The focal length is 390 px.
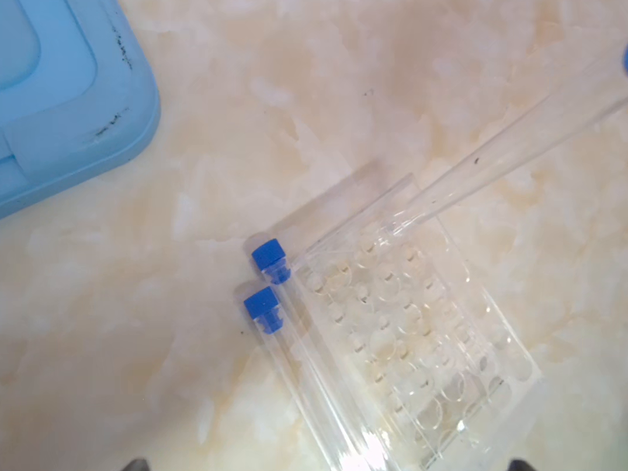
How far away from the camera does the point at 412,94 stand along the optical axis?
10.56 inches

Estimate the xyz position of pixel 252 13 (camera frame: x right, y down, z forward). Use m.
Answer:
(-0.037, -0.126, 0.250)

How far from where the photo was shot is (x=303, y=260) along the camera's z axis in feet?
0.718

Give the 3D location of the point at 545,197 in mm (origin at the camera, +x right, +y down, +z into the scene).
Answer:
(167, -25, 279)

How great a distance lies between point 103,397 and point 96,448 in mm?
20

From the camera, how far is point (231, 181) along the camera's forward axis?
21.9 centimetres

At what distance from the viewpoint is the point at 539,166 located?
0.933 feet

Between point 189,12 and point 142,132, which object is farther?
point 189,12

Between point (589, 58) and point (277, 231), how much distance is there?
306mm

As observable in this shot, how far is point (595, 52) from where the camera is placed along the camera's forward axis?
0.333m

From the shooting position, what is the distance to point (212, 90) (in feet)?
0.753

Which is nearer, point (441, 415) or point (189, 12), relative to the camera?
point (441, 415)

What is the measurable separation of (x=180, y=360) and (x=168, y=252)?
51 millimetres

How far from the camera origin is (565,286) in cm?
26.4

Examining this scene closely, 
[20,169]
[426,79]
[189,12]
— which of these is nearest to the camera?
[20,169]

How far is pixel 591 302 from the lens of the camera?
0.267m

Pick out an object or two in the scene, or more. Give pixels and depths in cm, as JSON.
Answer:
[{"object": "rack", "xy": [415, 346], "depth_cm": 22.4}]

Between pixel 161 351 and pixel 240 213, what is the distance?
3.02 inches
